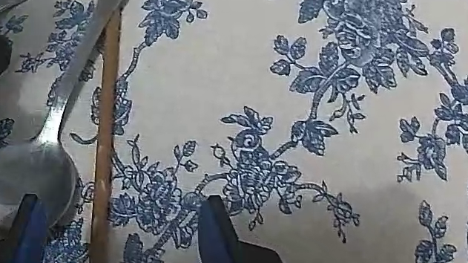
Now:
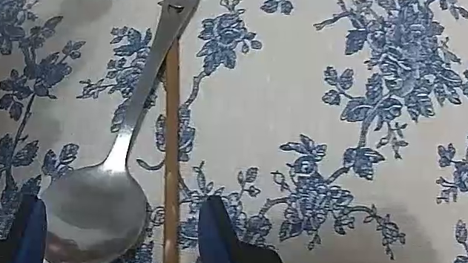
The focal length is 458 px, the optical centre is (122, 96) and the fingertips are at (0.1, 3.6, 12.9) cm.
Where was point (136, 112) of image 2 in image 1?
[71, 85]
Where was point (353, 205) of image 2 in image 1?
[301, 182]
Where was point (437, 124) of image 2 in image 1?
[400, 96]
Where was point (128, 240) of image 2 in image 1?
[54, 216]
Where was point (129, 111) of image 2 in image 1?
[65, 83]
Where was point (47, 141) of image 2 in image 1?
out of view
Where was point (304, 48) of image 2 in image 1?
[253, 17]
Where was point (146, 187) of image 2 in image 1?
[78, 162]
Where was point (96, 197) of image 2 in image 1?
[25, 172]
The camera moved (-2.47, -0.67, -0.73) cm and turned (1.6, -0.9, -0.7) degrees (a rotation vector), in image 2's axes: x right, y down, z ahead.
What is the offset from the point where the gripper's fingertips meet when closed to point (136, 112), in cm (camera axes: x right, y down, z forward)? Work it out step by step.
In image 1: (71, 85)
Lens distortion: small
Corrected for the turn = (71, 85) rotated by (-1.6, 0.9, 0.7) degrees = (78, 97)
Parallax in x = 78 - 136 = -58 px
Pixels from centre = 78 - 122 = -44 px
Depth = (focal length * move right - pixels from centre * move ahead) / parallax = (458 * (-2.47) - (-44) * (-0.73)) / (-58) = (-1131.26 - 32.12) / (-58) = -1163.38 / (-58) = 20.1 cm
Right of the camera = (x - centre x) * depth / focal length = (136 - 122) * 20.1 / 458 = 0.6 cm
Down from the camera = (y - centre y) * depth / focal length = (112 - 96) * 20.1 / 458 = 0.7 cm
From the fingertips = (right, down, depth) - fingertips = (0.6, 0.7, 20.1) - (0.1, 3.6, 12.9) = (0.5, -2.9, 7.2) cm
If I closed now, would that point be between the fingertips? no
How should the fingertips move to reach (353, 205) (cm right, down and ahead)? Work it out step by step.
In image 1: (301, 182)
Lens distortion: too large to triangulate
Depth by eye ≈ 16.2 cm
Right of the camera ≈ 9.2 cm
Down from the camera ≈ 4.3 cm
From the fingertips = (right, down, depth) - fingertips = (9.2, 4.3, 16.2) - (0.1, 3.6, 12.9) = (9.1, 0.7, 3.3) cm
If I closed now, would that point be between the fingertips? no
